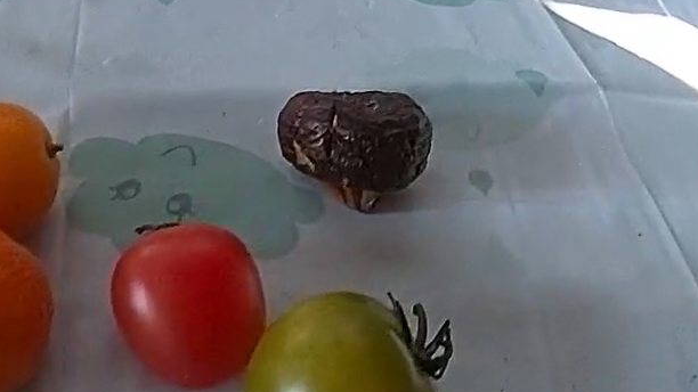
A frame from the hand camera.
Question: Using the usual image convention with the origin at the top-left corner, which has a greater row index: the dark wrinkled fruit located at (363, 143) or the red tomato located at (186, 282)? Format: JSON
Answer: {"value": "the red tomato"}

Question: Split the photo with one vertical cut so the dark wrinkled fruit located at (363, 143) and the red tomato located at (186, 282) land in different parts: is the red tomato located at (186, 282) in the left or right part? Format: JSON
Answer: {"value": "left"}

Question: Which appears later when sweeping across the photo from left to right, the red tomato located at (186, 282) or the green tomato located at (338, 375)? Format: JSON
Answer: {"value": "the green tomato"}

